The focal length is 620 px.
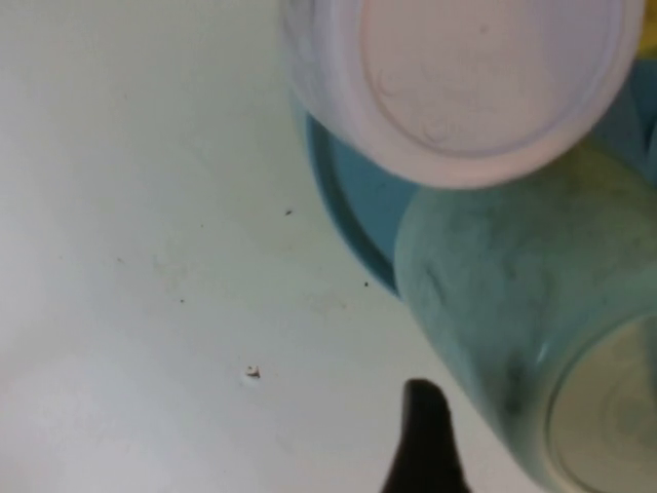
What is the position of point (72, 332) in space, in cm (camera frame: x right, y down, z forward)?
(-11.6, 3.3, 28.6)

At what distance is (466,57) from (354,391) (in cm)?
18.9

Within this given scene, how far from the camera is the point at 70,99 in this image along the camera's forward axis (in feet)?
0.86

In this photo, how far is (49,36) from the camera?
259 millimetres

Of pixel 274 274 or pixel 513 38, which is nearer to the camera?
pixel 513 38

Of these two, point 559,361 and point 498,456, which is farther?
point 498,456

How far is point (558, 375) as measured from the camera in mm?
127

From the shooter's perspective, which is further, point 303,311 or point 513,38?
point 303,311

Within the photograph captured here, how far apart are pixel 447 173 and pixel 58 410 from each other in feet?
0.78

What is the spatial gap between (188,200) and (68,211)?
53 mm

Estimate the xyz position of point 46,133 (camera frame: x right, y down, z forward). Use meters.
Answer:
(-0.119, -0.054, 0.267)

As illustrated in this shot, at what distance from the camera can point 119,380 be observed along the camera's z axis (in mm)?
289

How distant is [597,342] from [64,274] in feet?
0.76

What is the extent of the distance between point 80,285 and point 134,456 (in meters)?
0.09

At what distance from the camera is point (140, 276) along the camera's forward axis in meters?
0.28

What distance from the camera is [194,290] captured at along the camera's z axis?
0.28 m

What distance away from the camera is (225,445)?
0.29m

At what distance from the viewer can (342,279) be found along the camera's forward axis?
0.27m

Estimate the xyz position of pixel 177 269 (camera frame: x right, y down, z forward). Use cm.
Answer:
(-6.6, 0.4, 27.6)

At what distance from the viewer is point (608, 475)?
132mm

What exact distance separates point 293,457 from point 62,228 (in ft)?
0.48
